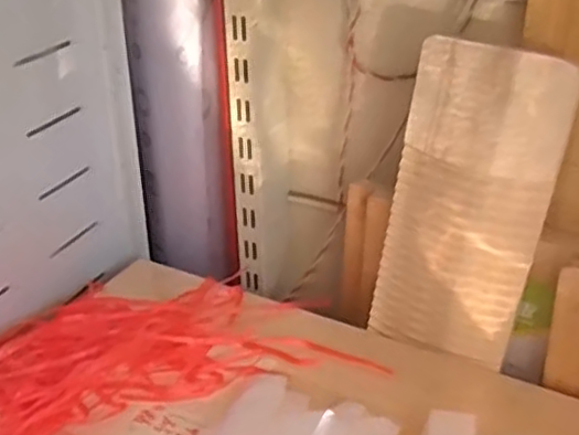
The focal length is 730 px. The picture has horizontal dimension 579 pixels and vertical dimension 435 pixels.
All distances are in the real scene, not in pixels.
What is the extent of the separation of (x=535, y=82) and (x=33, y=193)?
0.552 metres

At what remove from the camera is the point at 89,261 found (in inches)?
37.01

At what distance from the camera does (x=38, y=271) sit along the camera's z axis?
866 mm

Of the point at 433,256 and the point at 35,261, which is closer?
the point at 433,256

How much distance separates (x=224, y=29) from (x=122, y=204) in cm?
27.9

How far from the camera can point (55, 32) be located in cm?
79.9

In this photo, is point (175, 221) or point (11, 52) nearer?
point (11, 52)

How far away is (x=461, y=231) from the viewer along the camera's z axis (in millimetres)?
755

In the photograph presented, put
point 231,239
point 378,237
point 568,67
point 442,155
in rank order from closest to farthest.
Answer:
point 568,67 < point 442,155 < point 378,237 < point 231,239

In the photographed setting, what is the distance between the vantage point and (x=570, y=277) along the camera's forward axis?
0.696 metres

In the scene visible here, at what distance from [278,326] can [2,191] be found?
33.8cm

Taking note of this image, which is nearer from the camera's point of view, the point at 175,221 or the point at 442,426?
the point at 442,426

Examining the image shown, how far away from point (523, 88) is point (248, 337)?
386 millimetres

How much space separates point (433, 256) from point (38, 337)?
1.429 ft

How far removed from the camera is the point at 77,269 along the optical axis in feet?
3.036

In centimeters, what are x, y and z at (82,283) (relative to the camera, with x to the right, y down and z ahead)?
(-26.5, 8.4, 93.6)

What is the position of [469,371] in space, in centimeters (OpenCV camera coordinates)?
(19.8, 16.9, 79.2)

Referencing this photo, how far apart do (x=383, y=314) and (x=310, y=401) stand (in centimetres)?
16.2

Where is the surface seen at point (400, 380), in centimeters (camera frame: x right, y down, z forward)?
(11.9, 17.4, 77.4)

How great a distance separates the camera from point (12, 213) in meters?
0.808

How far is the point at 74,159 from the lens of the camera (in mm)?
874

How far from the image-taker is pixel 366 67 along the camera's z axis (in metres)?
0.840

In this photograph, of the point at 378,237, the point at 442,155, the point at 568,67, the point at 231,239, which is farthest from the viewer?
the point at 231,239
